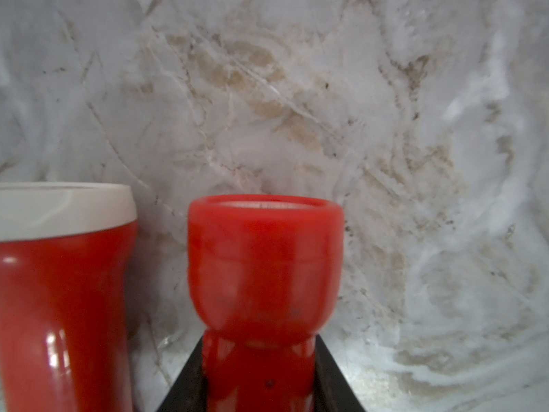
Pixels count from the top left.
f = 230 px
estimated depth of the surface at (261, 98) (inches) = 3.7
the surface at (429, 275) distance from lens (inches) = 3.9
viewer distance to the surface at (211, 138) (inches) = 3.7
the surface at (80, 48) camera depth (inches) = 3.6
